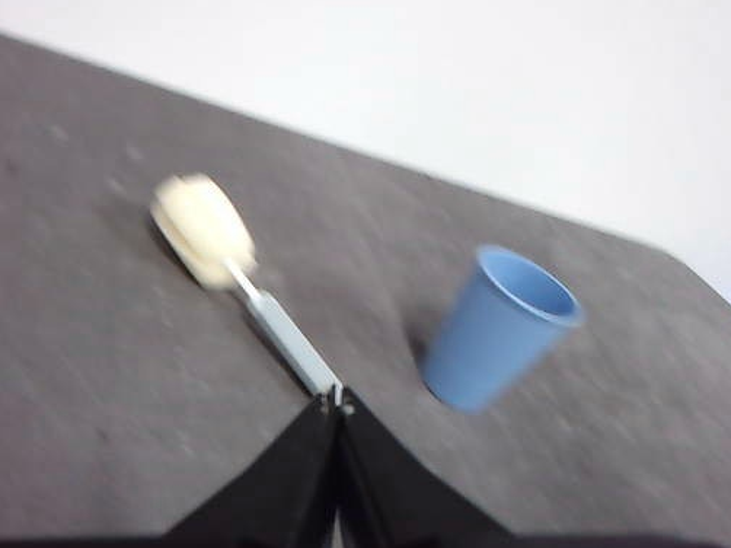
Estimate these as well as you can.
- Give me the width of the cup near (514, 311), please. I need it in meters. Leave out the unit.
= 0.070
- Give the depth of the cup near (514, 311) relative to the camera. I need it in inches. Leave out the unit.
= 17.5
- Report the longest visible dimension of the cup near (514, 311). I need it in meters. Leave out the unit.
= 0.121
